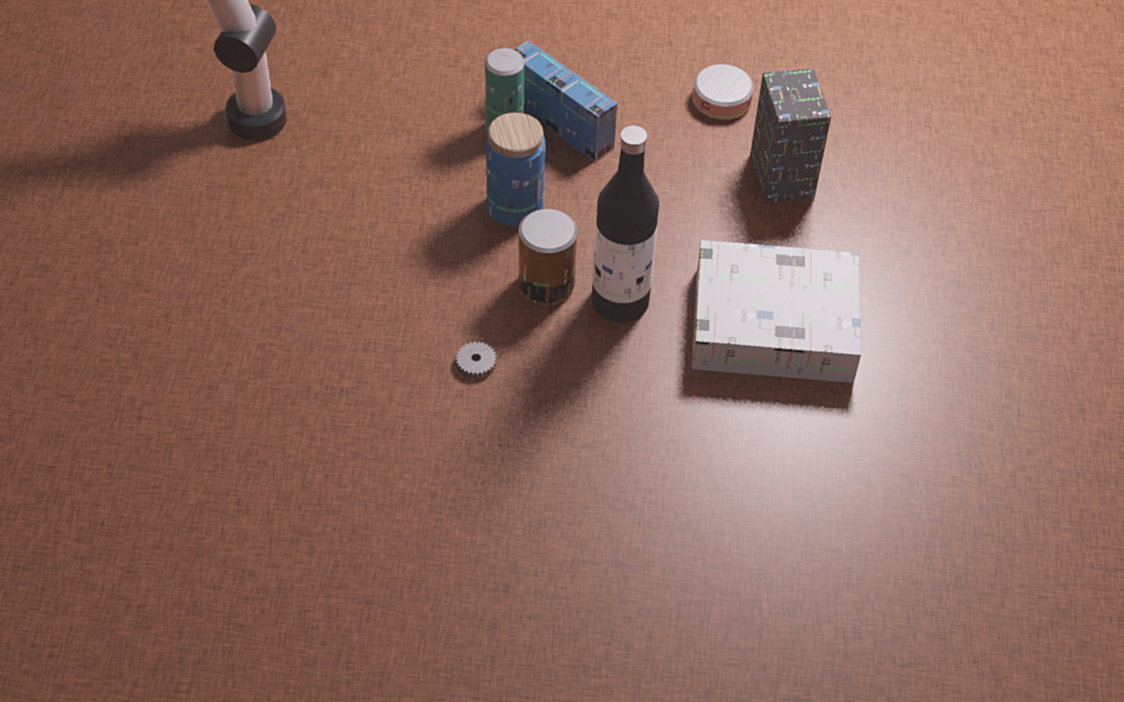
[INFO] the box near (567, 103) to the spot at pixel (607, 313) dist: 1 foot
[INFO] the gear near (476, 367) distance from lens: 7 feet
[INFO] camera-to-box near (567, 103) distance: 8 feet
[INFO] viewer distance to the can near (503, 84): 8 feet
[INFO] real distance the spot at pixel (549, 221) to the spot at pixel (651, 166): 1 foot
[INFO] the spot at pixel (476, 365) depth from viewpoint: 7 feet
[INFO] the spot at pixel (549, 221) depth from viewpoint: 7 feet
